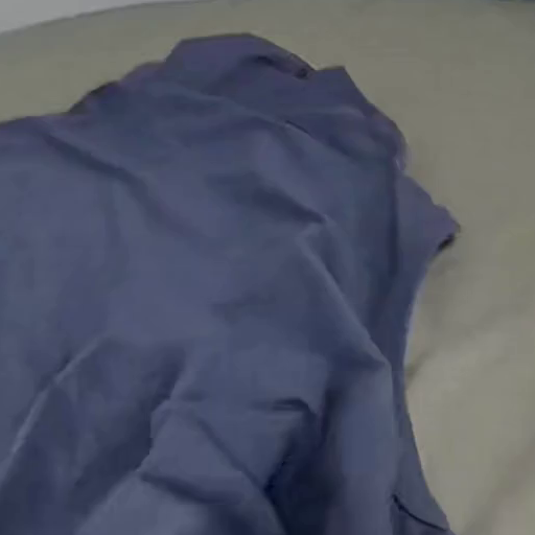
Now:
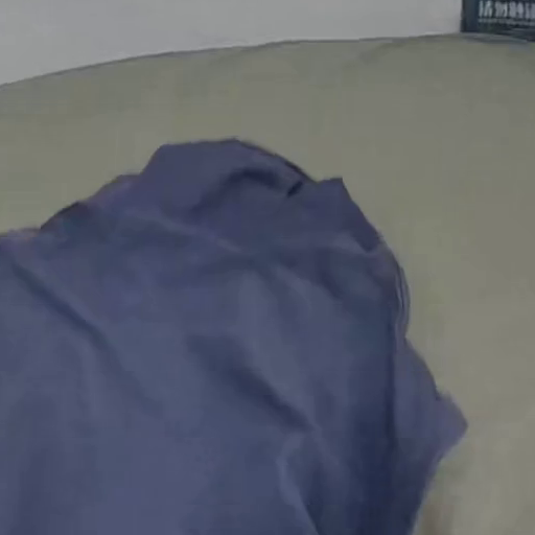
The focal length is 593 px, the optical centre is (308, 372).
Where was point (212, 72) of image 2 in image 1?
[214, 14]
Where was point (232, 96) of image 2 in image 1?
[235, 30]
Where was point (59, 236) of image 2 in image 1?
[85, 115]
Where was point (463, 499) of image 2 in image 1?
[457, 290]
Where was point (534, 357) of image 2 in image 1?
[515, 201]
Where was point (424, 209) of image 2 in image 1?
[415, 103]
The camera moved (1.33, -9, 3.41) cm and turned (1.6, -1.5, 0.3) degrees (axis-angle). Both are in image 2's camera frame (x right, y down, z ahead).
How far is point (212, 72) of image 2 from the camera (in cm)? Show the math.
Same point in image 1: (214, 14)
Lens distortion: too large to triangulate
Depth ≈ 76.8 cm
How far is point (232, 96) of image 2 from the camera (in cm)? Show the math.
Same point in image 1: (235, 30)
Lens distortion: too large to triangulate
Depth ≈ 66.2 cm
